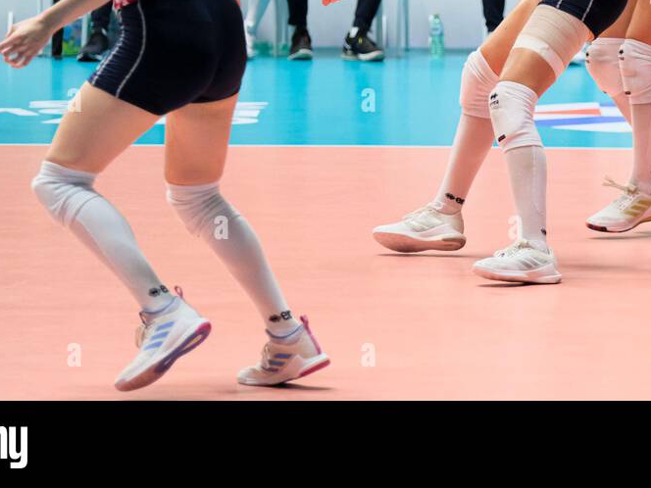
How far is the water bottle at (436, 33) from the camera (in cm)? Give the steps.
Endpoints: (435, 13), (437, 57)
Actual size ≈ 29.2 cm
Size in pixels = √((437 − 435)² + (57 − 13)²) = 44 px
Focal length ≈ 1650 px
Depth = focal length × actual size / size in pixels = 1650 × 29.2 / 44 = 1095.0 cm
